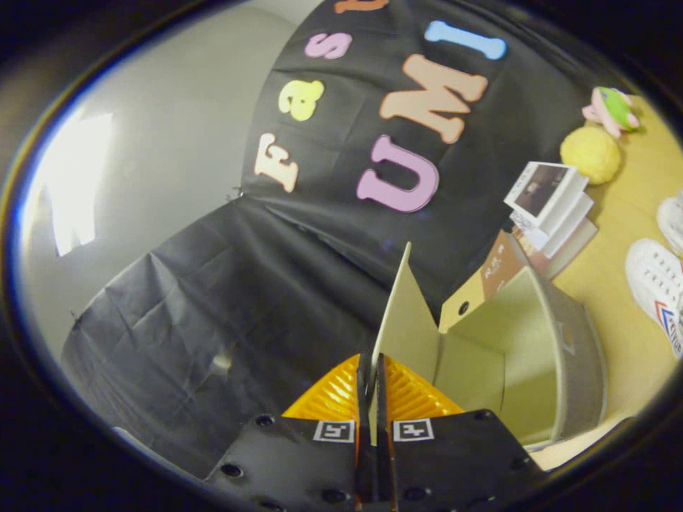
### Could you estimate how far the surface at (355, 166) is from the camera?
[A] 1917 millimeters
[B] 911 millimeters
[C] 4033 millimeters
[B]

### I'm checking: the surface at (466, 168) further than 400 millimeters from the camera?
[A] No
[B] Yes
[B]

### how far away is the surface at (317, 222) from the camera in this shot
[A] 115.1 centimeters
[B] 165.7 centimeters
[A]

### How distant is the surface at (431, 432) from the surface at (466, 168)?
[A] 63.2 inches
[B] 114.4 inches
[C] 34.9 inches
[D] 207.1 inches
[C]

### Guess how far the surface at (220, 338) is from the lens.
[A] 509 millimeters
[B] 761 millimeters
[B]

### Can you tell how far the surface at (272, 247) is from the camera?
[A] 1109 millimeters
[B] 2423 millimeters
[A]

